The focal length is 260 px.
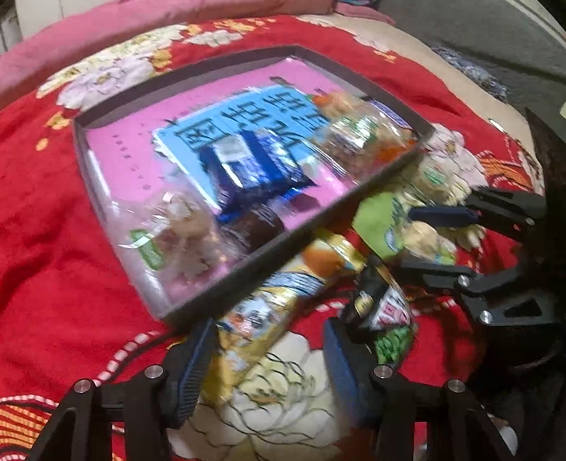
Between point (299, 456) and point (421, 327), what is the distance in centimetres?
11.0

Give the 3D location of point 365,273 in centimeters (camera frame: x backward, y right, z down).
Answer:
(-12.8, 4.4, 2.2)

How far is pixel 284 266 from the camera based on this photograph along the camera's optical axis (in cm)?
14.1

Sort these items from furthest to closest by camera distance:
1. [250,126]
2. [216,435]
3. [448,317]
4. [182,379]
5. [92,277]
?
1. [250,126]
2. [448,317]
3. [92,277]
4. [216,435]
5. [182,379]

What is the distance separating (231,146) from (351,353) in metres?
0.143

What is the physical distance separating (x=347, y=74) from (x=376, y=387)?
33.2 centimetres

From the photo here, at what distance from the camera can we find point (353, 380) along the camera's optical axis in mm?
71

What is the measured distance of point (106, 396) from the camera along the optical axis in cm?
5.6

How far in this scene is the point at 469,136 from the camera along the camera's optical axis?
287 mm

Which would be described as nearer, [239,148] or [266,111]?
[239,148]

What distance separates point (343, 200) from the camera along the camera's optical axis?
0.150 metres

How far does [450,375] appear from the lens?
4.95 inches

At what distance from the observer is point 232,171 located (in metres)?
0.154

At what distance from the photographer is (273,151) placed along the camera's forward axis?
0.559 feet

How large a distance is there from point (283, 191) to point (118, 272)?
115 millimetres

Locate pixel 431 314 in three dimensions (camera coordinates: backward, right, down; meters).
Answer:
(-0.148, 0.104, 0.055)

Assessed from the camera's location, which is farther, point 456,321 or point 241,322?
point 456,321

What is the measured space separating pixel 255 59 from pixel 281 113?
12.1cm

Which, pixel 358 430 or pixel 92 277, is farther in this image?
pixel 92 277

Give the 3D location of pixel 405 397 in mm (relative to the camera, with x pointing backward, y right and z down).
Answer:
(-58, 38, 49)

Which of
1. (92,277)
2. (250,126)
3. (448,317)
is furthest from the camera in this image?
(250,126)

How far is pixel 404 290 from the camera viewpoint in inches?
6.12

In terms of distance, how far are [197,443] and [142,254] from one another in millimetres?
91
